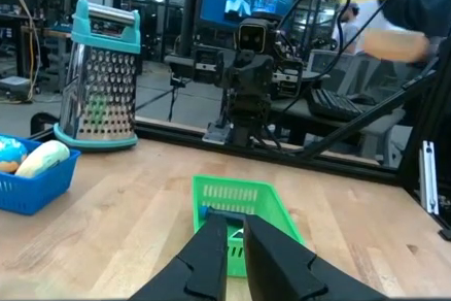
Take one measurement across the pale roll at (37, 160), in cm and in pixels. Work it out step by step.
Real span ~ 7.1 cm
Opposite edges: (15, 173), (65, 145)
Span in the image = sqrt((65 - 15)**2 + (173 - 145)**2) = 57 px
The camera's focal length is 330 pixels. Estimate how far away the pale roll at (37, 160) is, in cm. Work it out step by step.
Distance = focal length * real span / span in the image = 330 * 7.1 / 57 = 41.1 cm
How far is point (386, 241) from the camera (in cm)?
48.2
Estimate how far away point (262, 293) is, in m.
0.085
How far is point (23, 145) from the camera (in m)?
0.458
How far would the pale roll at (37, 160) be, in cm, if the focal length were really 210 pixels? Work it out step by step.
Distance = focal length * real span / span in the image = 210 * 7.1 / 57 = 26.2 cm
